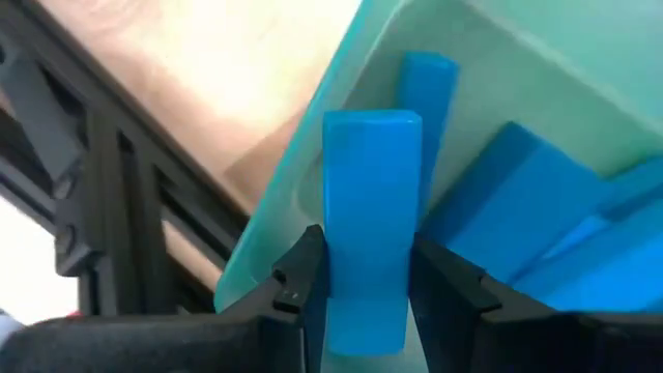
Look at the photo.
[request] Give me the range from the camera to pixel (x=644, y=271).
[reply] 11.2 centimetres
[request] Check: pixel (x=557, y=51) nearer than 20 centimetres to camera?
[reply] yes
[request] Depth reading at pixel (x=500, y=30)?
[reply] 11.6 centimetres
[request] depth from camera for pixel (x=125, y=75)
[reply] 13.6 centimetres
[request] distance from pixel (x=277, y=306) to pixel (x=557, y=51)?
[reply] 12.6 centimetres
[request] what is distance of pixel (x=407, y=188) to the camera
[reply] 8.6 centimetres
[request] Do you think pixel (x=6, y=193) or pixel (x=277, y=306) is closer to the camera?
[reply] pixel (x=277, y=306)
